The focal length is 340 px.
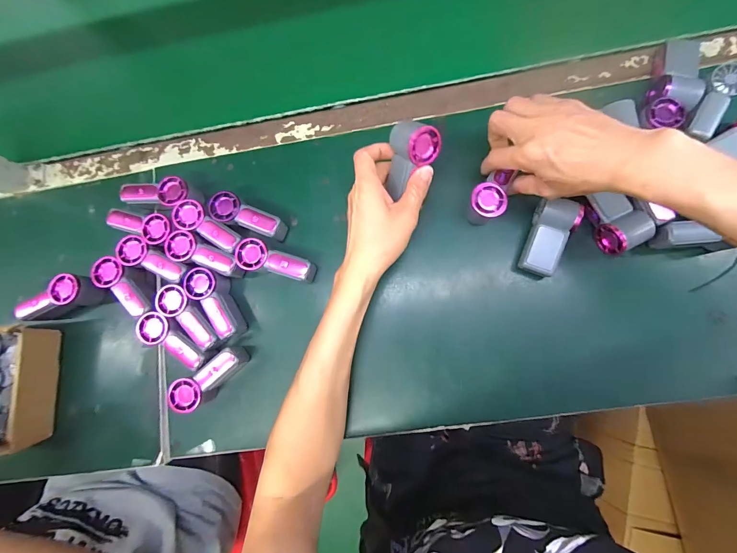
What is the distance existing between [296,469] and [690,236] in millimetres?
481

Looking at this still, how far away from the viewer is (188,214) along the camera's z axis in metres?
0.424

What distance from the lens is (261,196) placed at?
0.468 meters

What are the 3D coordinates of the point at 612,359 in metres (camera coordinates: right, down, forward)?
(0.300, 0.102, 0.417)

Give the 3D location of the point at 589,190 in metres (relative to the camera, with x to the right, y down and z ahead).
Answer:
(0.213, -0.083, 0.327)

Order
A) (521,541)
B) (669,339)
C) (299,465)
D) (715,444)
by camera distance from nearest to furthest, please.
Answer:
1. (521,541)
2. (299,465)
3. (669,339)
4. (715,444)

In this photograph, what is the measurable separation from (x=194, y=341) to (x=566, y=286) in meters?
0.460

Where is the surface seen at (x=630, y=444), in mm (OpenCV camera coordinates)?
(533, 342, 688)

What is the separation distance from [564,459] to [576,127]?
425mm

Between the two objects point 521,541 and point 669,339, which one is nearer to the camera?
point 521,541

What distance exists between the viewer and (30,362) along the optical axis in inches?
16.30

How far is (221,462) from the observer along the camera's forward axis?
1.989 feet

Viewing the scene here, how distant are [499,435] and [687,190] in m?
0.367

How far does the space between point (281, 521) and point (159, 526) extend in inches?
13.66

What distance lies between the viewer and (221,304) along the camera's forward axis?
0.415 meters

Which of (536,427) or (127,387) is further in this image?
(536,427)

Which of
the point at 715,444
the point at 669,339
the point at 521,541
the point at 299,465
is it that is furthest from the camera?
the point at 715,444

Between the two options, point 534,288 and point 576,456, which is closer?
point 534,288

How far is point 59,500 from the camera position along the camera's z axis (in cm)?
52.3

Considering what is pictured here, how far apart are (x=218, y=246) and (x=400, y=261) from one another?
0.749ft

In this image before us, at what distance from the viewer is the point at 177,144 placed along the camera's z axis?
0.493 m

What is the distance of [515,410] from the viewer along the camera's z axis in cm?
39.7

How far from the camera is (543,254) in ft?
1.302
